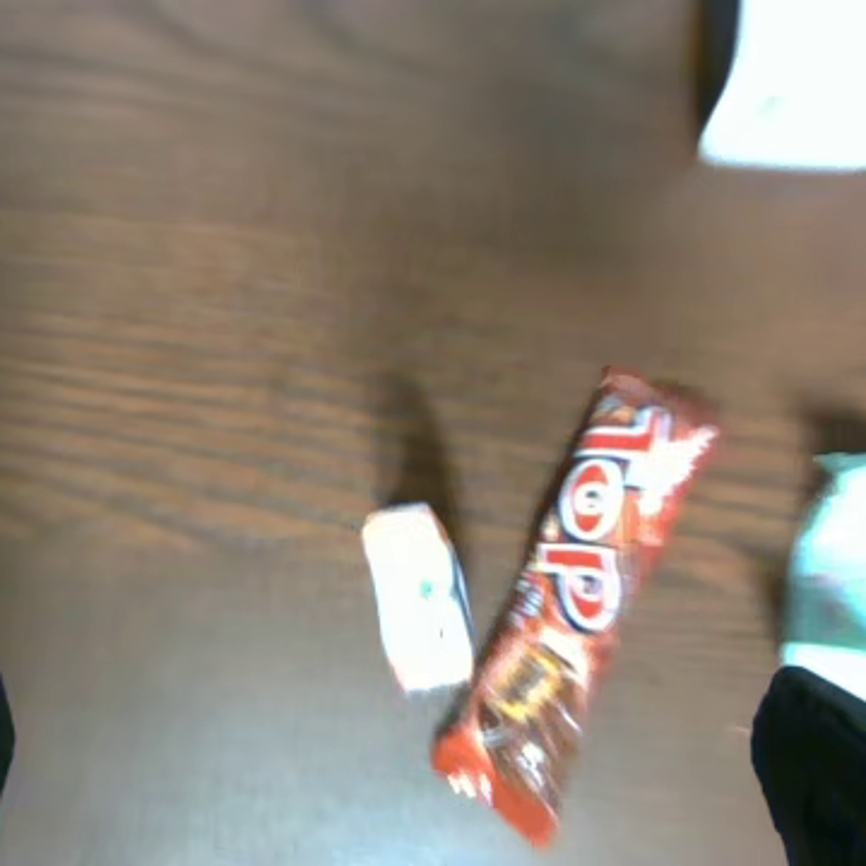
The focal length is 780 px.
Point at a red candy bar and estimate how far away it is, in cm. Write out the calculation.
Position in the image: (506, 746)
Endpoints: (489, 802), (658, 388)
Apparent size = sqrt((658 - 489)^2 + (802 - 388)^2) = 447 px
Real size ≈ 17.3 cm
Depth = focal length * real size / apparent size = 780 * 17.3 / 447 = 30.2 cm
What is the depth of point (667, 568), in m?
0.312
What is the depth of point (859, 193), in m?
0.333
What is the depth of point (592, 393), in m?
0.323
